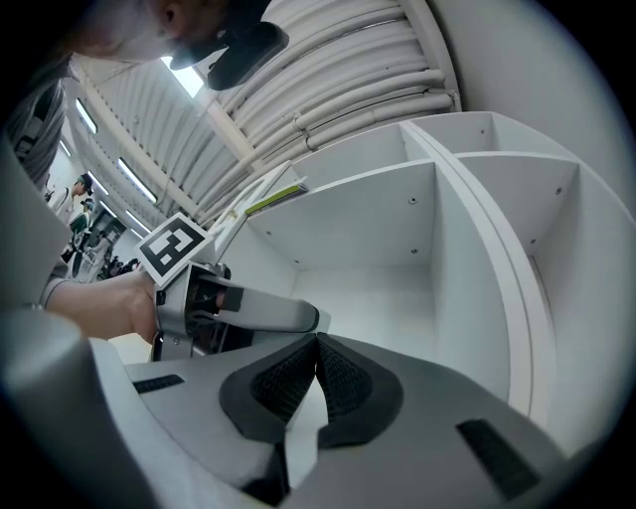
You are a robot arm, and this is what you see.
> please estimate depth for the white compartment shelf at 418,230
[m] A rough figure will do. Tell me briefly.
Around 0.24 meters.
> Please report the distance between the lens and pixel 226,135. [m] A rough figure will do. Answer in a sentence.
The depth is 1.08 meters.
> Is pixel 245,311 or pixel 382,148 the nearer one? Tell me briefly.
Looks like pixel 245,311.
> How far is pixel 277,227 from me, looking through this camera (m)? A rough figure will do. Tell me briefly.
Somewhere near 0.33 meters.
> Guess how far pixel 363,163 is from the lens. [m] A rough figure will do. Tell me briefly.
Roughly 0.44 meters.
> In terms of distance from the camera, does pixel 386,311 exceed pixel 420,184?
yes
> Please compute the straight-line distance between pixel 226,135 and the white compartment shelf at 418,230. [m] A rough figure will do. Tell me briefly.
Best guess: 1.77 meters.
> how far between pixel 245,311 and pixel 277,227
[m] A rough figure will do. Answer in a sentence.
The distance is about 0.25 meters.
